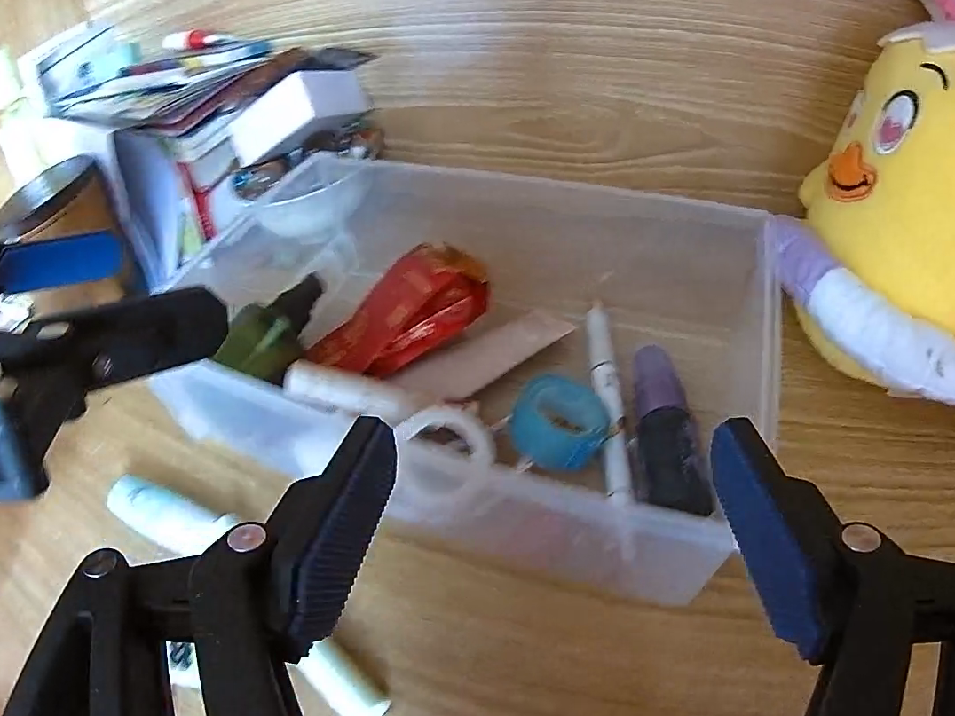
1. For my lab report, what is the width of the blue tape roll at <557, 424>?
3.9cm.
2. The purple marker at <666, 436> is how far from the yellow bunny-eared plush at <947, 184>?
14.9cm.
